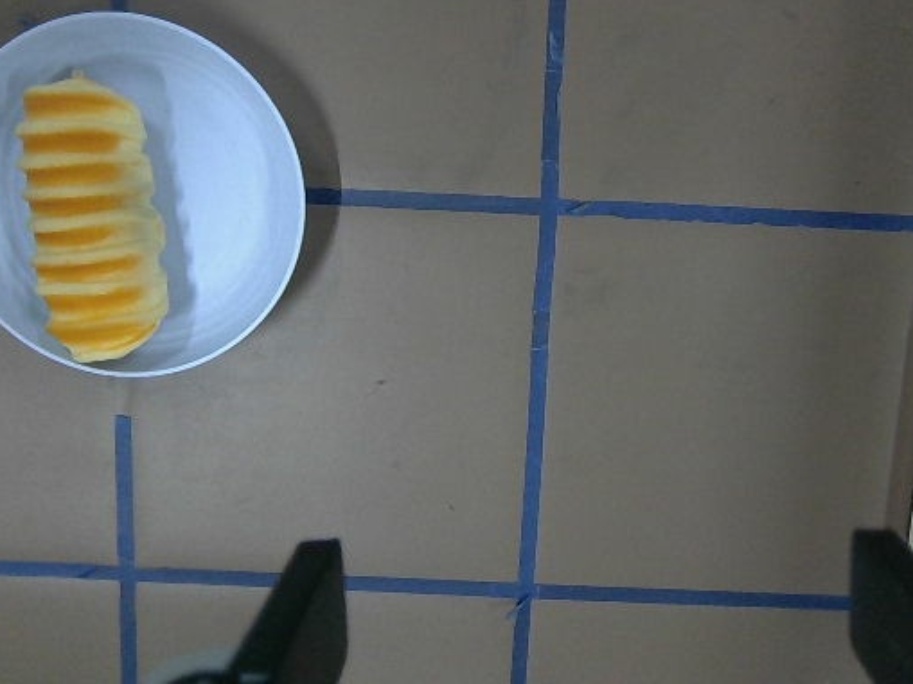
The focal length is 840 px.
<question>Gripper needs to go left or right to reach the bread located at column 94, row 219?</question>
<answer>Looks like left.</answer>
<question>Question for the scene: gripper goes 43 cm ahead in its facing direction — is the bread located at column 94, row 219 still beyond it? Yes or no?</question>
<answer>no</answer>
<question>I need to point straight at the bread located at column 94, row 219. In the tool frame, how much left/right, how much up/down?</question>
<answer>You'd move 24.1 cm left and 4.4 cm up.</answer>
